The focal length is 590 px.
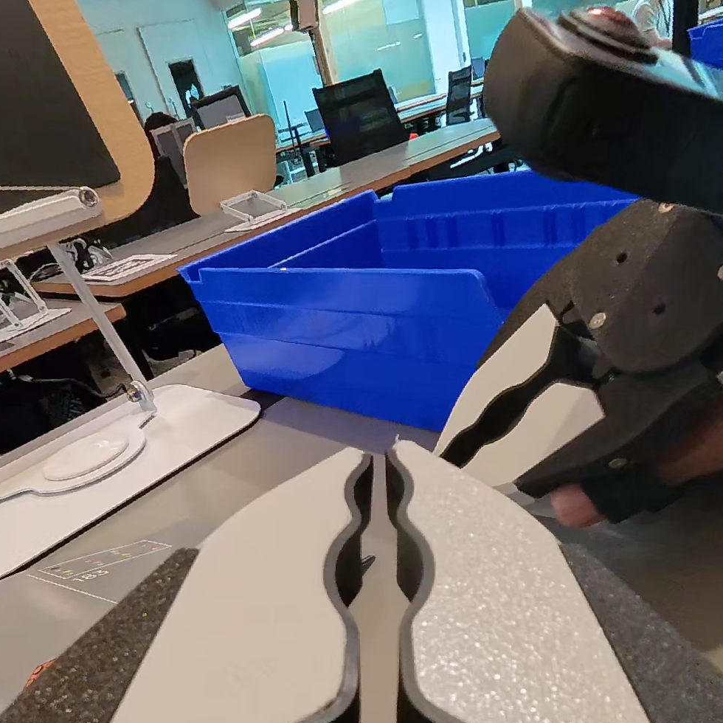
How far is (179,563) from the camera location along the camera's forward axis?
89mm

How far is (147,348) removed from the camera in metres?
2.312

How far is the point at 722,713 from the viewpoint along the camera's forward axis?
0.060m

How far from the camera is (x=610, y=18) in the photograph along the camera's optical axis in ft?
0.491

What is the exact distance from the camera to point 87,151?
48.4 cm

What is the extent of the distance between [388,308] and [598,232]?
12.3cm

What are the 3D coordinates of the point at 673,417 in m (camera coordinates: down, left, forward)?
(0.020, -0.095, 0.176)

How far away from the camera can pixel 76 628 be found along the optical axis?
0.199m

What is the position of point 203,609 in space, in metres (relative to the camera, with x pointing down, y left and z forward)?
(0.036, 0.022, 0.079)

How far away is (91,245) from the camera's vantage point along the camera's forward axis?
2.042 m

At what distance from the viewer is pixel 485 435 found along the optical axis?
24.6 cm

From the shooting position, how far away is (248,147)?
81.38 inches

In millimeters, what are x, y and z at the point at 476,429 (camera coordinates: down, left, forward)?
(32, -48, 243)
